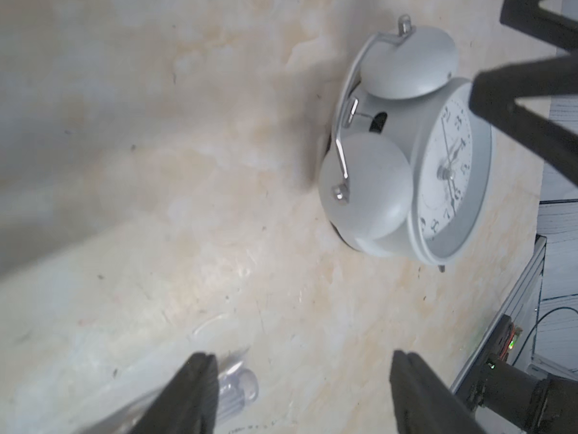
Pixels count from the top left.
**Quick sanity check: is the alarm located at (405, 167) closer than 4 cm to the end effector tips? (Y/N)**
N

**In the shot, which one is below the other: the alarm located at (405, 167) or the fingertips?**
the fingertips

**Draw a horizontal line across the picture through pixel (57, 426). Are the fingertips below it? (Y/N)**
N

